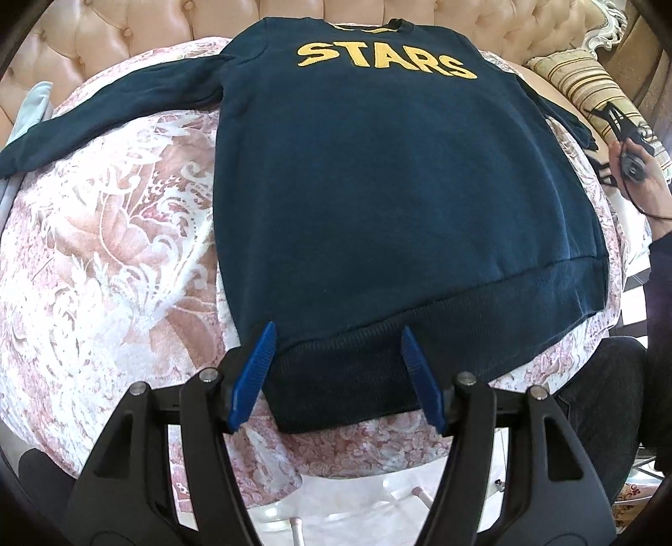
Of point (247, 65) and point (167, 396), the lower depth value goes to point (167, 396).
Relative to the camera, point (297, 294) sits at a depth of 12.8 cm.
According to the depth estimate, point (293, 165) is 14.8 cm from the camera.
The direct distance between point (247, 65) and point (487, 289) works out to 27.7 cm.
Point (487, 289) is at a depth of 13.3 cm.
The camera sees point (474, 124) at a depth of 16.8 cm.
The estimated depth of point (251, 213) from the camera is 14.3 cm.
